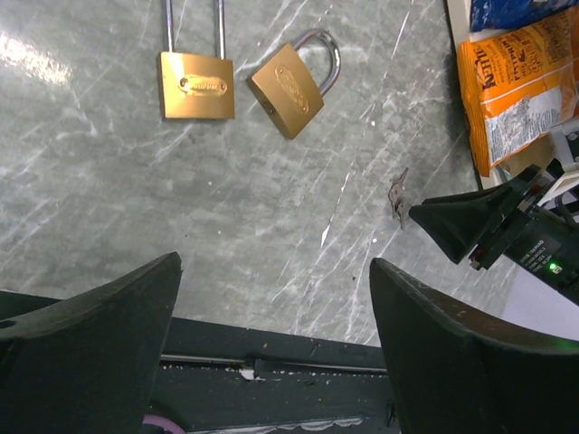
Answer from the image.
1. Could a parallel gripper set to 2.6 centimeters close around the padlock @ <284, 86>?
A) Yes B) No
B) No
